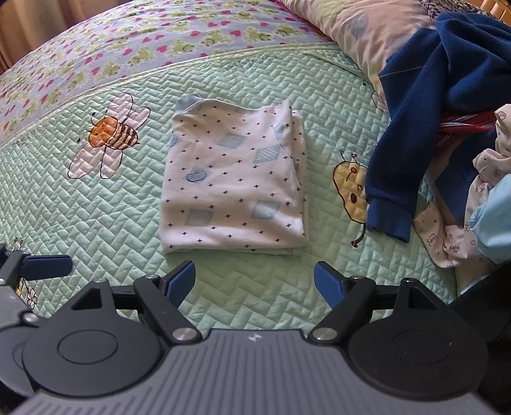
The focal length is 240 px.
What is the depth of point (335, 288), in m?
0.102
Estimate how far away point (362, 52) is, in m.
0.354
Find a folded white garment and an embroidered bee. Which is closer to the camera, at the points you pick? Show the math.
Folded white garment: at (232, 188), depth ≈ 27.6 cm
Embroidered bee: at (111, 134), depth ≈ 34.0 cm
Depths: 27.6 < 34.0
Answer: folded white garment
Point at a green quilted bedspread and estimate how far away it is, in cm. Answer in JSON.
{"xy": [95, 223], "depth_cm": 27.9}
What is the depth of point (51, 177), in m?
0.303
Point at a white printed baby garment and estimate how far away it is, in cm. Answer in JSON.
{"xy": [447, 236], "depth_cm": 26.7}
